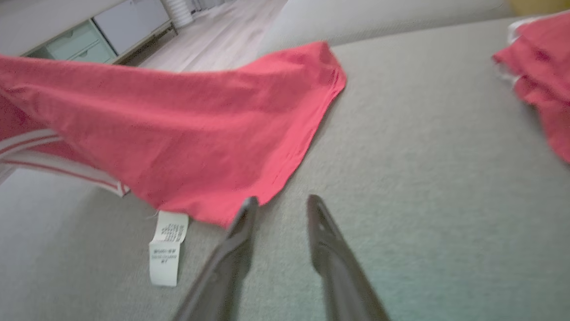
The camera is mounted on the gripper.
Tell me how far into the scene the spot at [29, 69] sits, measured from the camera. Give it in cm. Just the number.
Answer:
19.2
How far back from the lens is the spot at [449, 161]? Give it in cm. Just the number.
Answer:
17.9
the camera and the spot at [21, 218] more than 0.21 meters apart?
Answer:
yes
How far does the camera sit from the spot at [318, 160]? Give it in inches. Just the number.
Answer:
8.4
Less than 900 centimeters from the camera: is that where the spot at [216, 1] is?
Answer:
yes
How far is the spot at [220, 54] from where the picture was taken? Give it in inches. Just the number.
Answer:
72.5
